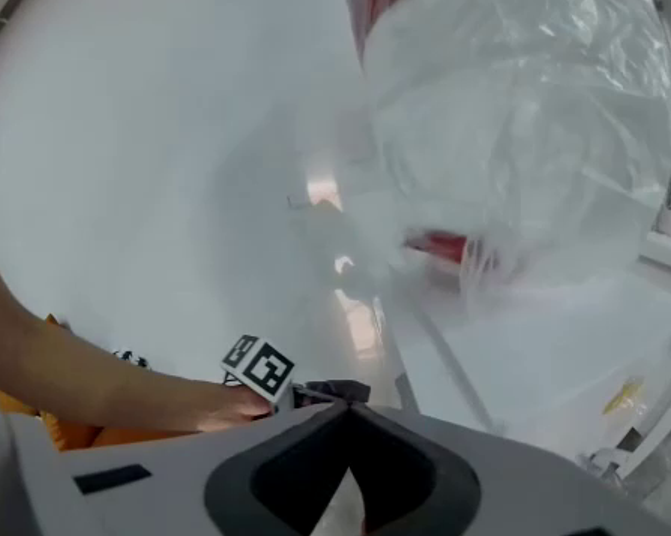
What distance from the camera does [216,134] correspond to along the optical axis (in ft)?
1.461

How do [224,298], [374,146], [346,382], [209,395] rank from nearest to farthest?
[209,395] < [346,382] < [374,146] < [224,298]

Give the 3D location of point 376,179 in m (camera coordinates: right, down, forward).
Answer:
(0.083, -0.189, 0.462)

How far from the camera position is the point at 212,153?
457 millimetres

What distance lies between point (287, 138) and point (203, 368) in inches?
27.01

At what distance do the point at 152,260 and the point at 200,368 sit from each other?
0.357m

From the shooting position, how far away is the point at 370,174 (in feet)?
1.509

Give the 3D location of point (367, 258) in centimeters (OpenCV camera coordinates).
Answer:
(7.2, -2.1, 51.6)

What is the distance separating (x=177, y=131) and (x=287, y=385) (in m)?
0.587

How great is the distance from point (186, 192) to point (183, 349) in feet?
1.479

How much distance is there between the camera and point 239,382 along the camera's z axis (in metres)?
0.261

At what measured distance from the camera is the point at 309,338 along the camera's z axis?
582 mm

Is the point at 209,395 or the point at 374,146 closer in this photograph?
the point at 209,395

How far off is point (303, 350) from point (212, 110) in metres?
0.629

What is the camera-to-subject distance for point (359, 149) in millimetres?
447

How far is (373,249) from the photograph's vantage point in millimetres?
507

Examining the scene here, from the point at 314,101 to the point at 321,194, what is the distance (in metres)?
0.199

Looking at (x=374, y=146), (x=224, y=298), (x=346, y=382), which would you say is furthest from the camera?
(x=224, y=298)

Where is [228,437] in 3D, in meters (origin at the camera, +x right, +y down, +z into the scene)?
(-0.040, 0.060, 0.066)

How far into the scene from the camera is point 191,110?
428 millimetres

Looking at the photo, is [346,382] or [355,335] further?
[355,335]

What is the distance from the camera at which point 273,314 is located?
0.563 meters

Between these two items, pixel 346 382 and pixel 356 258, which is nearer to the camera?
pixel 346 382
